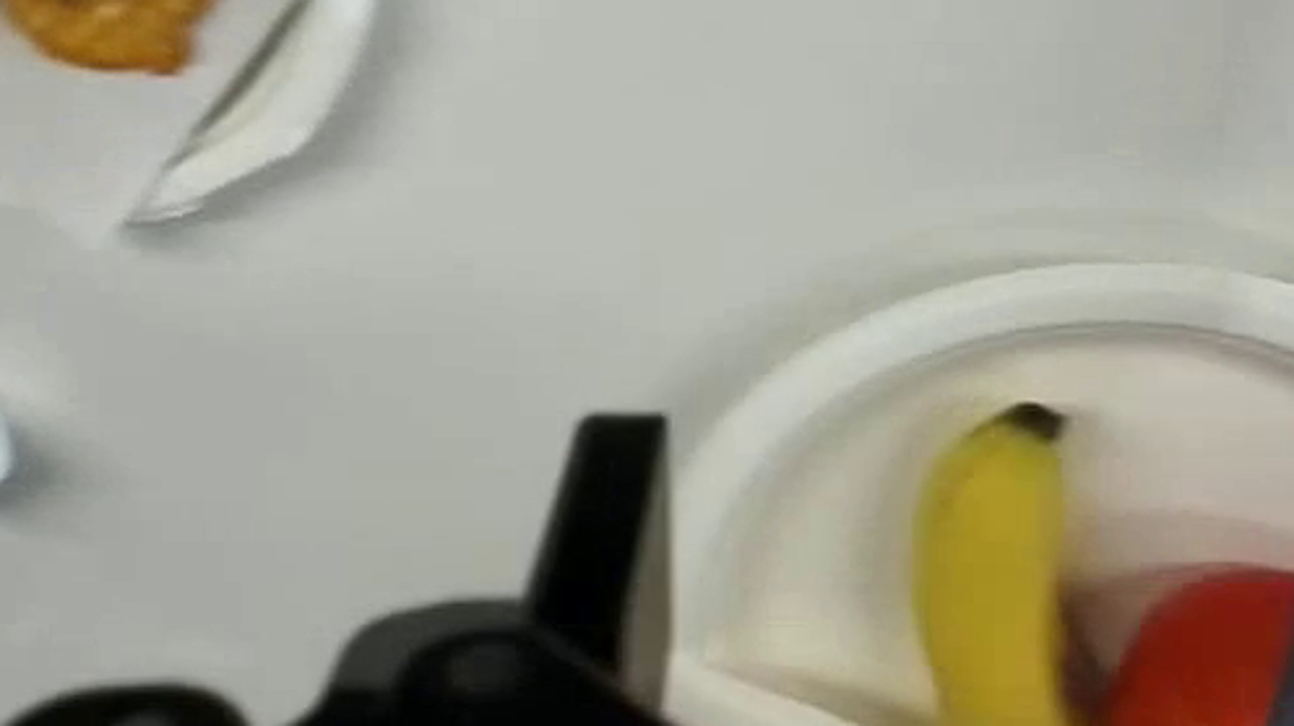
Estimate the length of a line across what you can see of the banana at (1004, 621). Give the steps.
Actual size ≈ 3.3 cm
Endpoints: (922, 635), (1061, 612)
Size in the image = √((1061 − 922)² + (635 − 612)²) = 141 px
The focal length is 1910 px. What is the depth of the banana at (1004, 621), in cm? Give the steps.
Distance = focal length × actual size / size in the image = 1910 × 3.3 / 141 = 44.7 cm
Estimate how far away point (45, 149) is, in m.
0.42
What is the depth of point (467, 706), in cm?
11.2
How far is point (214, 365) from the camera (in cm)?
45.9
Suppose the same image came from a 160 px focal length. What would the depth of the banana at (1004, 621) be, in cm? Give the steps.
Distance = focal length × actual size / size in the image = 160 × 3.3 / 141 = 3.7 cm
